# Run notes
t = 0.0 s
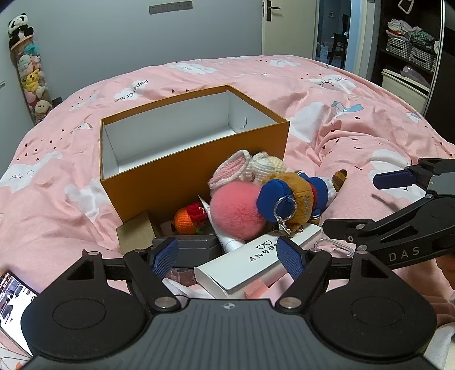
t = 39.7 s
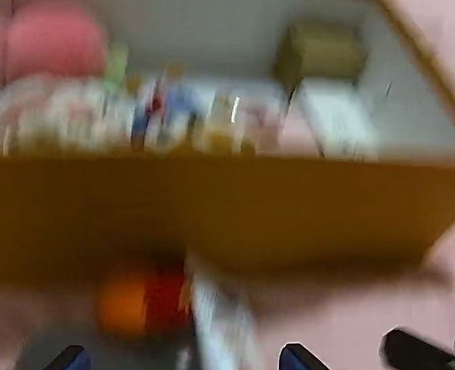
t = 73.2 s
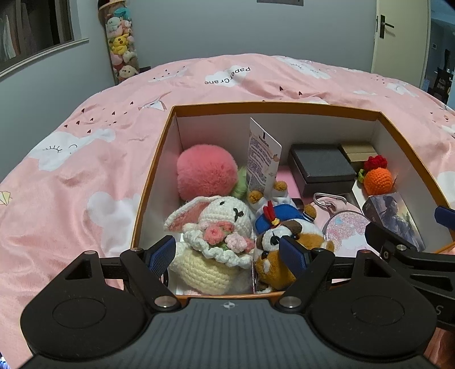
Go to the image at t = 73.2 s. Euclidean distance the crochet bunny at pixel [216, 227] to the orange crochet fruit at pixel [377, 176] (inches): 8.4
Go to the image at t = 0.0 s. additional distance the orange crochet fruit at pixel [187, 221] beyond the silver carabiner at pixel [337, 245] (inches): 3.2
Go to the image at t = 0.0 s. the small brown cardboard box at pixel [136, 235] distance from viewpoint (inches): 10.7
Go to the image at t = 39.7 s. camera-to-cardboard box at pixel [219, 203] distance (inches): 9.5
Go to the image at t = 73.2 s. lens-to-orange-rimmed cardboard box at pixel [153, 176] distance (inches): 6.7
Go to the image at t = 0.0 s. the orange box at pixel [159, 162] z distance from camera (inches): 10.2
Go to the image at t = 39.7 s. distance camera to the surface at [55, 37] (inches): 12.6
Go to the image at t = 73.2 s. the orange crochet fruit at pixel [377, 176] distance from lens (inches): 8.8
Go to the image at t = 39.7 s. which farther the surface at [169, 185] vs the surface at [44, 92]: surface at [44, 92]
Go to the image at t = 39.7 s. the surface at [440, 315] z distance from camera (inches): 12.0
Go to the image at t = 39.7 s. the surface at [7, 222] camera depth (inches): 8.5
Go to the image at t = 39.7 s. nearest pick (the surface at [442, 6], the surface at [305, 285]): surface at [305, 285]
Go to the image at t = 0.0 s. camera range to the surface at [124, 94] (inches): 29.4
